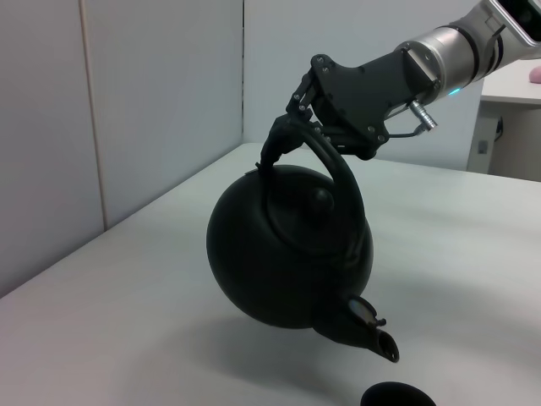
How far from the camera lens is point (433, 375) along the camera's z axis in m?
0.414

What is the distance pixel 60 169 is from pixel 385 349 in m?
0.380

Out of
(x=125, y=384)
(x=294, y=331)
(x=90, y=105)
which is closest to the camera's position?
(x=125, y=384)

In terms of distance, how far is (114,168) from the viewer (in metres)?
0.625

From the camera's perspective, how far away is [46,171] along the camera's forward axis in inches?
20.76

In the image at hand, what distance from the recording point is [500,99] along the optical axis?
164.8cm

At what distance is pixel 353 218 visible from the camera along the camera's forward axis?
1.136 feet

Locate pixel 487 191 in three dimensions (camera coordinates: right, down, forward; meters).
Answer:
(0.330, -0.020, 0.769)

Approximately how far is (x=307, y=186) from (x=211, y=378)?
0.557 feet

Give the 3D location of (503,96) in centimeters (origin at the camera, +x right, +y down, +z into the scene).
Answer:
(75.7, -34.6, 164.9)

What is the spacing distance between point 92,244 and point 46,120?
15.5cm

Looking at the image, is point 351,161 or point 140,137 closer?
point 140,137

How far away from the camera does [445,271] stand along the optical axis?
1.837 feet

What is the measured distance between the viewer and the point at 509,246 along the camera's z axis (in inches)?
24.16

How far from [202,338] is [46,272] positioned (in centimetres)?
20.1

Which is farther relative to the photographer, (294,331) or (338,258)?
(294,331)

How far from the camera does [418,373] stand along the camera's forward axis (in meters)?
0.416

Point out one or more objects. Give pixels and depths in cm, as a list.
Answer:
- teapot [287,263]: 35.0 cm
- arched handle [338,178]: 33.9 cm
- spout [376,339]: 34.0 cm
